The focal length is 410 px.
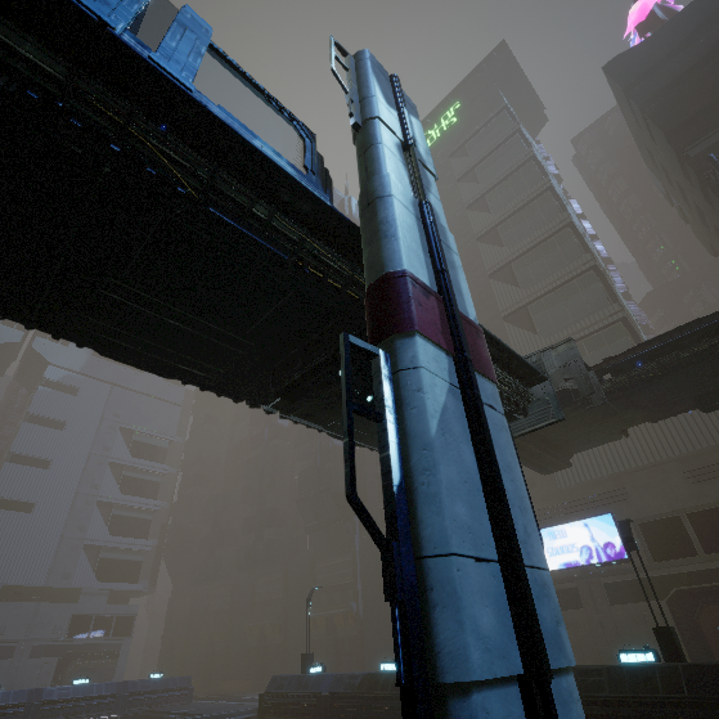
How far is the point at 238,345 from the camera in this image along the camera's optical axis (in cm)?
830

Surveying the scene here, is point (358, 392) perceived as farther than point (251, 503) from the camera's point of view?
No

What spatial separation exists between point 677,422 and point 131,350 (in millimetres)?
31879

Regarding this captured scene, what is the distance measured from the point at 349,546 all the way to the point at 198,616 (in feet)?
108

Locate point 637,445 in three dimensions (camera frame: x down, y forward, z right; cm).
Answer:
(592, 2807, 1903)

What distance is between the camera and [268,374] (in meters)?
9.20

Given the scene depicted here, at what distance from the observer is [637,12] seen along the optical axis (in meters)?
38.9

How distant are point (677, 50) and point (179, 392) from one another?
79197 mm

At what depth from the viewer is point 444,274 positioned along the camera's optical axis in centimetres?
640

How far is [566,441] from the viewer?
20.7 metres

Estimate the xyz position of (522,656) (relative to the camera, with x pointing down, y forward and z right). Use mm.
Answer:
(2648, 3590, 1455)

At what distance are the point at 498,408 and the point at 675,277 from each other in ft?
275

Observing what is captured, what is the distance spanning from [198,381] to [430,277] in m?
5.84

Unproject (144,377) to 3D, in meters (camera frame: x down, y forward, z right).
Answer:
(3.26, 73.37, -38.37)

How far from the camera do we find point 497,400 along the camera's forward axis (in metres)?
5.89

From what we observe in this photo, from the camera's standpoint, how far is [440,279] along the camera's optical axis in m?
6.36

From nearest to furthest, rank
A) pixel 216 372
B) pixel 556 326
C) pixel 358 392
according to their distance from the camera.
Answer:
pixel 358 392 < pixel 216 372 < pixel 556 326

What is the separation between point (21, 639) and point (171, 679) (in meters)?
26.7

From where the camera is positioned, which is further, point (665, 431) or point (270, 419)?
point (270, 419)

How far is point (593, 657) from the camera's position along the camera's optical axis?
25.1 m

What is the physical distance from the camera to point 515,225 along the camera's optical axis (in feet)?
147

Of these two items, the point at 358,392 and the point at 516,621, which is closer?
the point at 516,621

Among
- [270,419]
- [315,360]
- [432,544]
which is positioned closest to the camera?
[432,544]
